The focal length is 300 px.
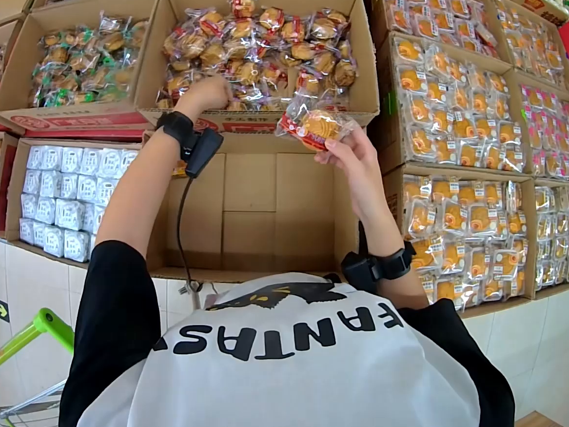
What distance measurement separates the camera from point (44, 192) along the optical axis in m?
0.54

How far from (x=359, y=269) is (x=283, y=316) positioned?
0.14m

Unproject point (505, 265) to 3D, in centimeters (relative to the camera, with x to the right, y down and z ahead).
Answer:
(46.9, 12.4, 50.1)

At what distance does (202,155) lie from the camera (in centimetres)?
39.0

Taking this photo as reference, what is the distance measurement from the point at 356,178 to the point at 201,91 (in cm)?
24.6

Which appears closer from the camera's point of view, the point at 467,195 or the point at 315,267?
the point at 467,195

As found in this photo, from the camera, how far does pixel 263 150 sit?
2.107 feet

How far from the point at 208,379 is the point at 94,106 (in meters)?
0.47

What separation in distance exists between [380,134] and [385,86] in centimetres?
10.6

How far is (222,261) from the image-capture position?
64.4 cm

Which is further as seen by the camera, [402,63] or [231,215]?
[231,215]

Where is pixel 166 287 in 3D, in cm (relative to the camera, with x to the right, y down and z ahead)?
(-54.0, 35.5, 128.5)

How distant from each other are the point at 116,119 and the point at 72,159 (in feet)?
0.64

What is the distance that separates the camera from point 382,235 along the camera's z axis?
0.36 m

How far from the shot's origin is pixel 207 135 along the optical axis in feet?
1.30

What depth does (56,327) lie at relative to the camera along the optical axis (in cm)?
34.8

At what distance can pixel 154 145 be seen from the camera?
335mm

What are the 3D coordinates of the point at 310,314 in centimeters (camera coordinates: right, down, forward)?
(2.5, 9.7, 27.4)

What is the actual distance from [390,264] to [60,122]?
65.9 centimetres

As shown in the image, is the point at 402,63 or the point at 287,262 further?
the point at 287,262

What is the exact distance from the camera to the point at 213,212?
0.65 m
